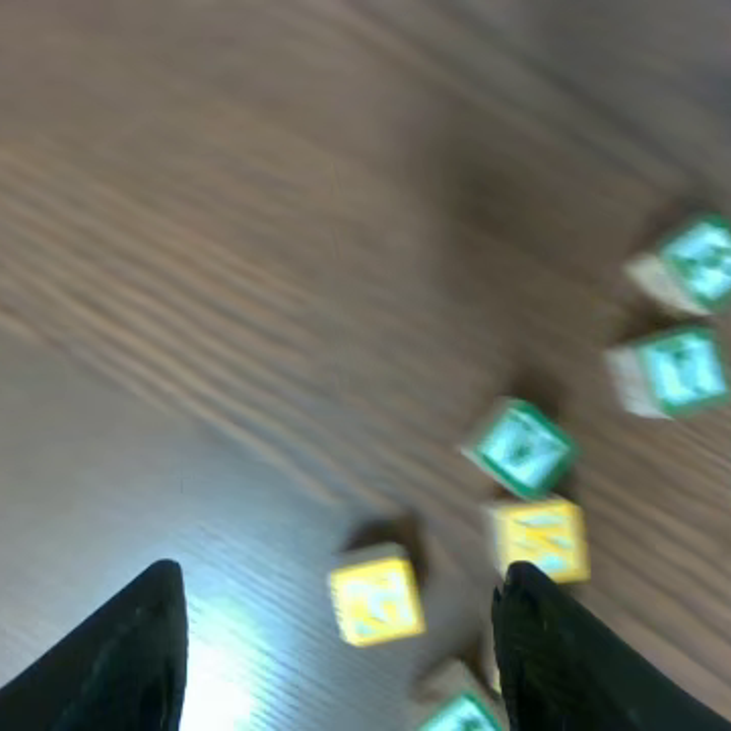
Q1. What's the minimum gripper opening that fits around the green cube at pixel x=667, y=368?
A1. 1.7 inches

Q2. Say the depth of the yellow cube at pixel x=374, y=581.
A2. 10.3 inches

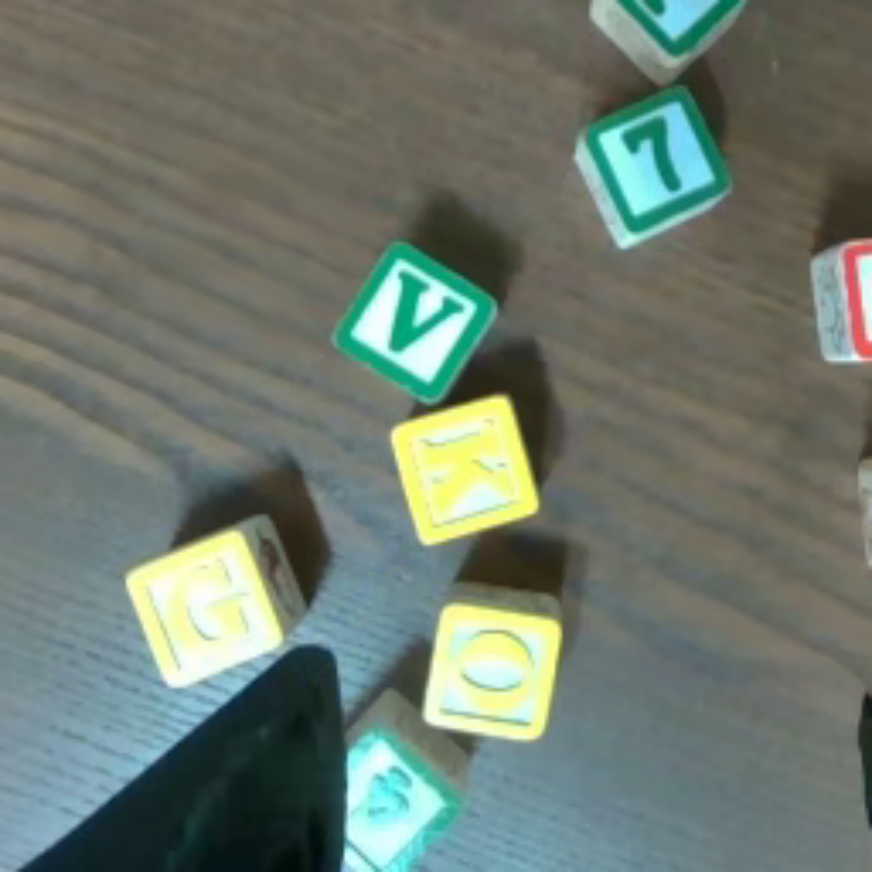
Q3. What's the minimum gripper opening that fits around the yellow cube at pixel x=458, y=444?
A3. 1.2 inches

Q4. Say the depth of the yellow cube at pixel x=458, y=444.
A4. 10.6 inches

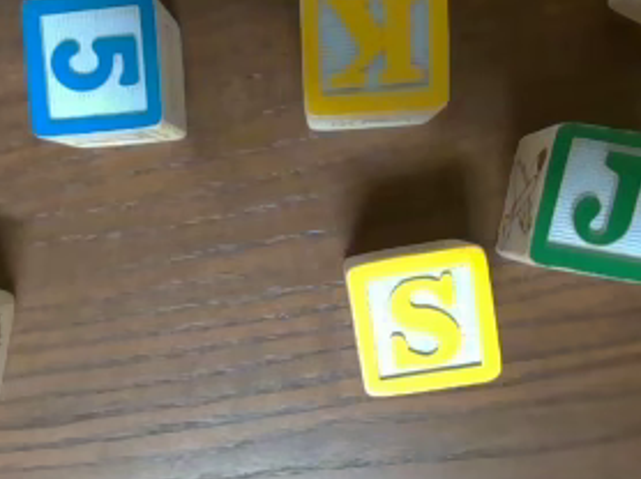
Q5. What's the minimum gripper opening that fits around the yellow-topped end cube at pixel x=420, y=295?
A5. 1.2 inches

Q6. Say the depth of the green-topped cube at pixel x=600, y=192.
A6. 6.1 inches

